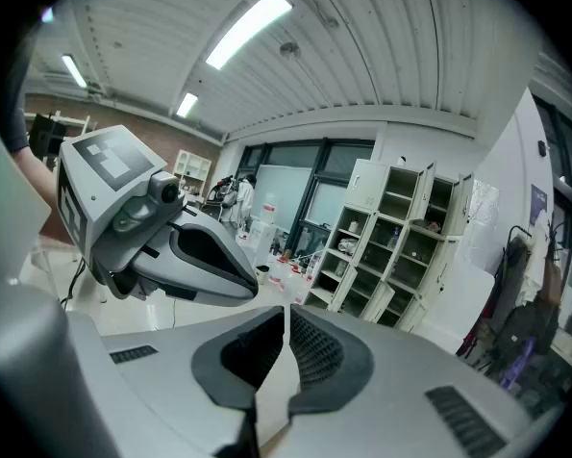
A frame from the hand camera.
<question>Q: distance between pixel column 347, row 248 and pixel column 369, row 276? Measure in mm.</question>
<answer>Roughly 524 mm</answer>
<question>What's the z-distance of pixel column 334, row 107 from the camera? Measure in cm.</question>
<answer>Roughly 188.6 cm</answer>
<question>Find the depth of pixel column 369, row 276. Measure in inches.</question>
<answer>Roughly 60.0 in</answer>
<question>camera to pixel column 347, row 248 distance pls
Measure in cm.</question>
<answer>Roughly 139.2 cm</answer>
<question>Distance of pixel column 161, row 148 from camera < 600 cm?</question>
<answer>Yes</answer>
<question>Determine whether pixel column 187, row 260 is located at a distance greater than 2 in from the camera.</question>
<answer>Yes</answer>
